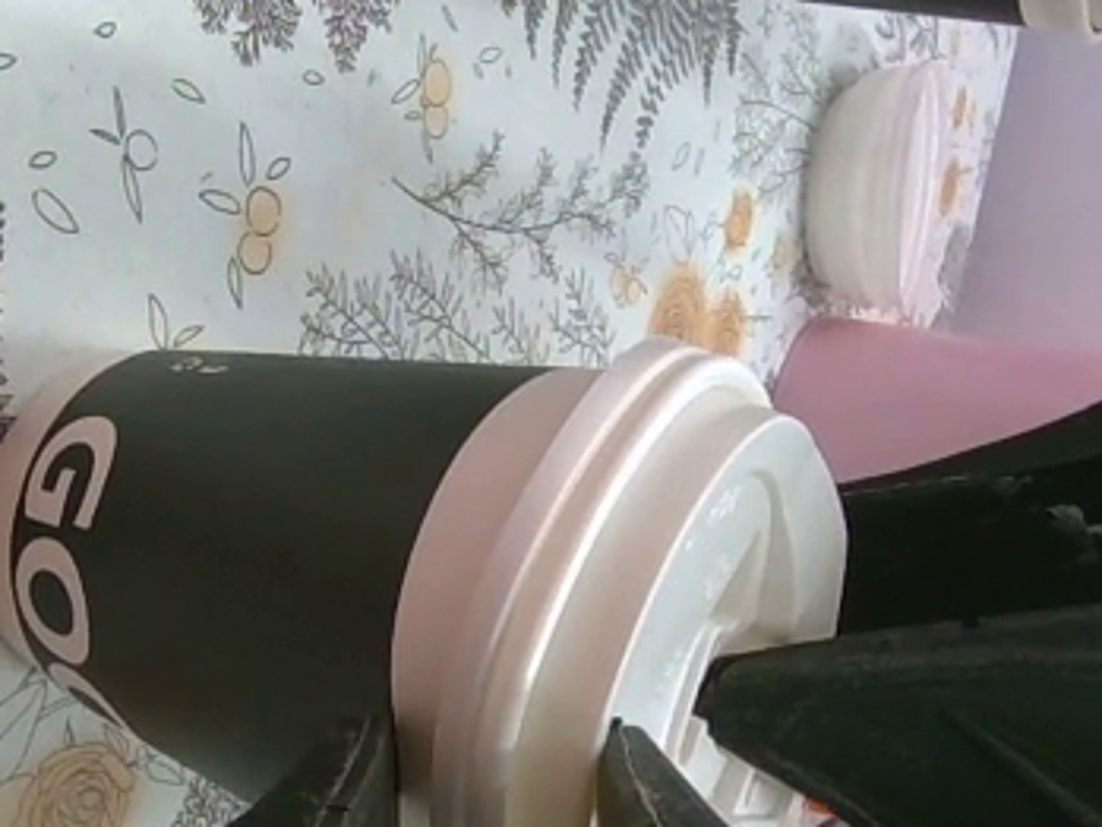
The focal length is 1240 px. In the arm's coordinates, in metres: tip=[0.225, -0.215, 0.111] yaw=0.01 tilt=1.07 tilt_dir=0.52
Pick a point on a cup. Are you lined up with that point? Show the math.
Cup: at (251, 550)
Going straight down, the gripper lands at: (208, 658)
Gap right in the image ≈ 0.001 m
Gap up in the image ≈ 0.017 m
Image right, in the arm's axes = (cos(yaw), sin(yaw)) = (cos(0.01), sin(0.01)) = (1.000, 0.010)
Image up, in the arm's axes = (-sin(yaw), cos(yaw)) = (-0.010, 1.000)
Move = gap right × image right + gap up × image up = 0.001 × (1.000, 0.010) + 0.017 × (-0.010, 1.000) = (0.001, 0.017) m
Target = tip + move = (0.225, -0.215) + (0.001, 0.017) = (0.226, -0.198) m
Distance to move = √(0.001² + 0.017²) = 0.017 m
Lined up (within 0.02 m)? 0.017 < 0.02, so yes
